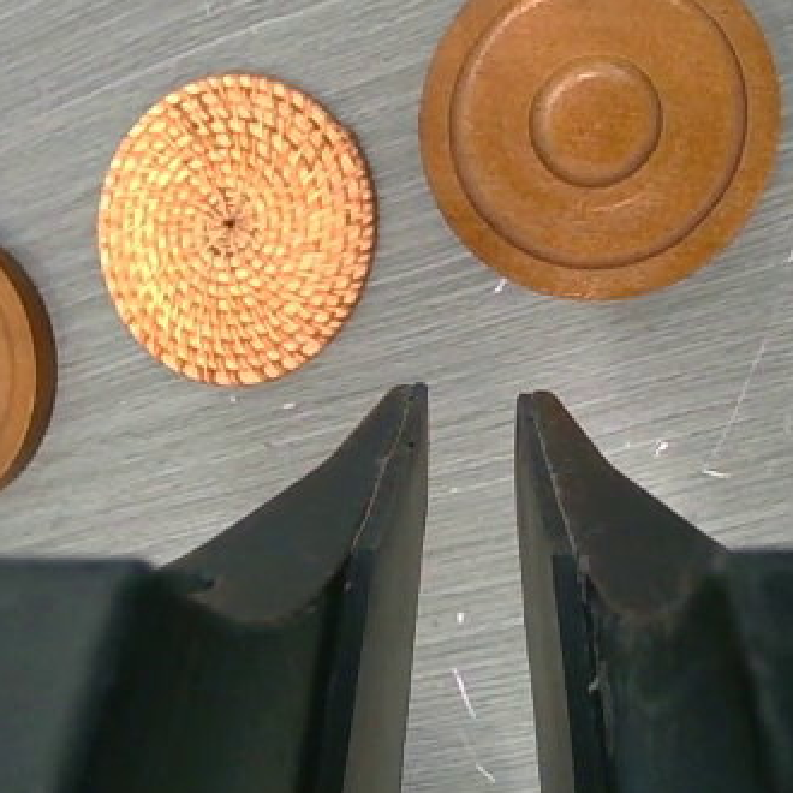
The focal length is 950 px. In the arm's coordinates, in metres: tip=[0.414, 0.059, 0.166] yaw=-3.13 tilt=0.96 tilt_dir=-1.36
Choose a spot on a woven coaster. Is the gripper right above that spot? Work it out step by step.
Woven coaster: pixel (236, 200)
Where the gripper would land: (609, 381)
Gap right in the image ~ -0.126 m
Gap up in the image ~ 0.061 m
Image right, in the arm's axes = (cos(yaw), sin(yaw)) = (cos(-3.13), sin(-3.13)) = (-1.000, -0.012)
Image up, in the arm's axes = (-sin(yaw), cos(yaw)) = (0.012, -1.000)
Move = gap right * image right + gap up * image up = -0.126 * (-1.000, -0.012) + 0.061 * (0.012, -1.000) = (0.127, -0.059) m
Goal = tip + move = (0.414, 0.059) + (0.127, -0.059) = (0.541, 0.000) m
Length of the move = sqrt(0.127**2 + (-0.059)**2) = 0.140 m
Lined up (within 0.02 m)? 0.140 >= 0.02, so no
